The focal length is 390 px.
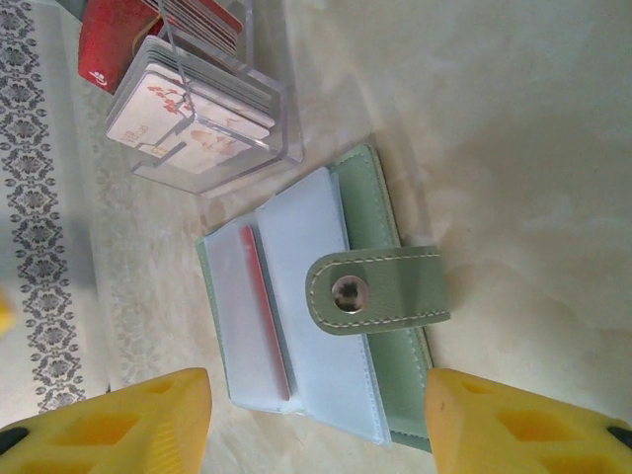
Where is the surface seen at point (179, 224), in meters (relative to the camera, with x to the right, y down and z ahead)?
(-0.106, -0.013, 0.301)

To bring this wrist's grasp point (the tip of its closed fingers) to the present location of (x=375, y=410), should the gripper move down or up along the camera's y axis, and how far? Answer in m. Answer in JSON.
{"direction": "down", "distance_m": 0.022}

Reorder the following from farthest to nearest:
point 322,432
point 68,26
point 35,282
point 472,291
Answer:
point 35,282, point 68,26, point 322,432, point 472,291

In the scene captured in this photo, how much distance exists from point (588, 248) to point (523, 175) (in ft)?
0.075

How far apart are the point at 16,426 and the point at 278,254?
11.4cm

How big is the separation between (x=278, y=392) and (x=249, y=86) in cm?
13.9

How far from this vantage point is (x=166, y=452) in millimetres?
68

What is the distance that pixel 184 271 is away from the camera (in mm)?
304

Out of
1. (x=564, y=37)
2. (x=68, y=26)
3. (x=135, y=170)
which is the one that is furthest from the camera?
(x=68, y=26)

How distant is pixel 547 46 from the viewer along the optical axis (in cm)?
9.0

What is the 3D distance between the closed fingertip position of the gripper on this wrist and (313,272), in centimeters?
2.8

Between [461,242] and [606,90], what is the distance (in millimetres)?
50

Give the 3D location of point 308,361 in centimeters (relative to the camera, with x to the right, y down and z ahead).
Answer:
(-0.3, 5.0, 16.2)

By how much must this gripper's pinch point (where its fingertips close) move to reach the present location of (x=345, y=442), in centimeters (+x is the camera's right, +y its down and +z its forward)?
(1.2, 5.3, 7.6)

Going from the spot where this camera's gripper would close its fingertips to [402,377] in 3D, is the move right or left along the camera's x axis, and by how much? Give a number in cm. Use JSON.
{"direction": "right", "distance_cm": 2.7}

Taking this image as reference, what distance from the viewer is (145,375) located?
17.78 inches

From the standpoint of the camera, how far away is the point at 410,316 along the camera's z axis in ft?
0.342

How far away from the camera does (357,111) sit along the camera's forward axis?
140 mm

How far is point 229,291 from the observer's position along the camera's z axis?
214 millimetres

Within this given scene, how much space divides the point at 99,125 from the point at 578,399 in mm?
550

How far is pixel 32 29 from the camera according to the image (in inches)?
26.01

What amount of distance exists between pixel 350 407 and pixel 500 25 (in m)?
0.129

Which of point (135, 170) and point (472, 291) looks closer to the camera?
point (472, 291)

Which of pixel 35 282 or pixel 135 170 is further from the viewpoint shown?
pixel 35 282

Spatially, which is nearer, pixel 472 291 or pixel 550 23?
pixel 550 23

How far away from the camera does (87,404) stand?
7.1cm

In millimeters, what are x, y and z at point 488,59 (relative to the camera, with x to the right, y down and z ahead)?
(45, -48, 101)
